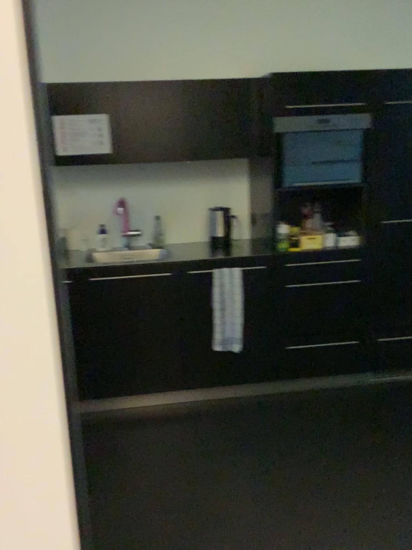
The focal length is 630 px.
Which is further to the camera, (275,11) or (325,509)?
(275,11)

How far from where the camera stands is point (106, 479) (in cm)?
293

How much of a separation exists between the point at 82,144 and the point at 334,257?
5.22ft

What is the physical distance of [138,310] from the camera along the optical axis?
357 centimetres

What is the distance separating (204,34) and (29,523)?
3.60 meters

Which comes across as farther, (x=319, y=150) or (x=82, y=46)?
(x=82, y=46)

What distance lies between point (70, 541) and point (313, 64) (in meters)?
3.73

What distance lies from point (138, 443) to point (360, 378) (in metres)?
1.47

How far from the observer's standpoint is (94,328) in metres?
3.56

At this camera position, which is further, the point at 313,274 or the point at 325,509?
the point at 313,274

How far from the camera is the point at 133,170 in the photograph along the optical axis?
13.0 ft

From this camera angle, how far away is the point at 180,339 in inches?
144

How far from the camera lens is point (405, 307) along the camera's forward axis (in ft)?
12.5

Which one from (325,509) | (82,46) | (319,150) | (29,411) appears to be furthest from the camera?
(82,46)

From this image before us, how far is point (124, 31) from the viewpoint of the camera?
383 centimetres

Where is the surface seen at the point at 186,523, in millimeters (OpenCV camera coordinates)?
(-82, 1029, 2560)

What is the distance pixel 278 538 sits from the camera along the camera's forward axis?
2.44 m

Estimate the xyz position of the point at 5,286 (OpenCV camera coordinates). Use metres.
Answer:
(-0.23, 0.01, 0.71)

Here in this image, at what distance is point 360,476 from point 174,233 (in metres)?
1.97

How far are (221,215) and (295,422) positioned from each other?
1457 millimetres

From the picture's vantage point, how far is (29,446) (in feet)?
2.47

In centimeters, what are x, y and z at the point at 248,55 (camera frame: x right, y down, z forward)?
(27, -137, 396)

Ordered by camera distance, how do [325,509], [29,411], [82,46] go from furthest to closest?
[82,46], [325,509], [29,411]
